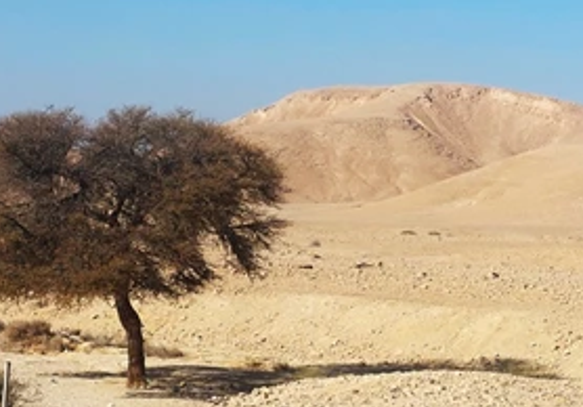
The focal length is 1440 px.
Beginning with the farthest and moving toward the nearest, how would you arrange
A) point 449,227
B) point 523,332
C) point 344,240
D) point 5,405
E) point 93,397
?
point 449,227 → point 344,240 → point 523,332 → point 93,397 → point 5,405

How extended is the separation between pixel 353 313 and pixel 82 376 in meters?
8.69

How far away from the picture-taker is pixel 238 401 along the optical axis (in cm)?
1786

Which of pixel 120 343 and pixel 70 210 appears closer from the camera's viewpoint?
pixel 70 210

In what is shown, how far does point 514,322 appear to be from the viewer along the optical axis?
30.5 metres

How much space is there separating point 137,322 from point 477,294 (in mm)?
13083

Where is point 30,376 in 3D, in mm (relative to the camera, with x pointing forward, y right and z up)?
(25769, -4719, -3123)

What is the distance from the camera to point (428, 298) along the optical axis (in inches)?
1394

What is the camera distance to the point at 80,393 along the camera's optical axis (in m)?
24.0

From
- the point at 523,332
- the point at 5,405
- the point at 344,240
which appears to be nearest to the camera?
the point at 5,405

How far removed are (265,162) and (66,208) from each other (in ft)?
12.1

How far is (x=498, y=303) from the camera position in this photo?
111 feet

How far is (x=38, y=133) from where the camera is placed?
2499 cm

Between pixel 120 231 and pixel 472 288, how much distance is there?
1541 cm

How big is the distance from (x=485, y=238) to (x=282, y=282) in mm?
30528

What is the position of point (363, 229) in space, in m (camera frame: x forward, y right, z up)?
(74.83, 3.75, -1.37)

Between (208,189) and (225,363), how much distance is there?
18.6 ft

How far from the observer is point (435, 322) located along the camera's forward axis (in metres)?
31.7

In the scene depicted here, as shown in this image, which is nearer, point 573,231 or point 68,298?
point 68,298

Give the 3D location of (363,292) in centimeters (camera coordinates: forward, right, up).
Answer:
(3697, 186, -230)

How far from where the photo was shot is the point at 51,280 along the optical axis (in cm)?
2413

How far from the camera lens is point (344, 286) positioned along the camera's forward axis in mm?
38285

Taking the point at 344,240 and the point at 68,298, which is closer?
the point at 68,298
